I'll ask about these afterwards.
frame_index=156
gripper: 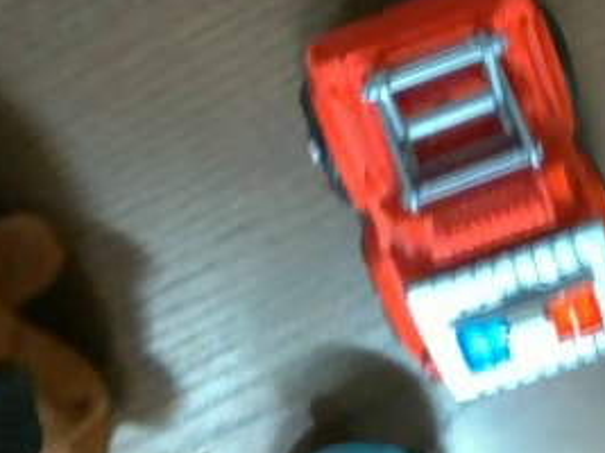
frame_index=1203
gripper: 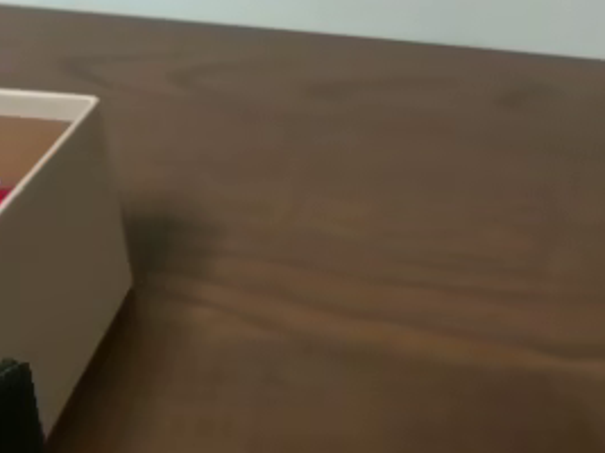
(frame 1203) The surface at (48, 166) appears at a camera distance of 27 cm.
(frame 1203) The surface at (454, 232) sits 39 cm from the camera.
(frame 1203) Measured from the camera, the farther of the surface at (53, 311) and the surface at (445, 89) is the surface at (445, 89).
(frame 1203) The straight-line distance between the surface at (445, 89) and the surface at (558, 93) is 8 cm.
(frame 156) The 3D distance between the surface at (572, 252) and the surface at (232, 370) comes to 12 cm.
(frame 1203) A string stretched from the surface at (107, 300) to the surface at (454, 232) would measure 18 cm.
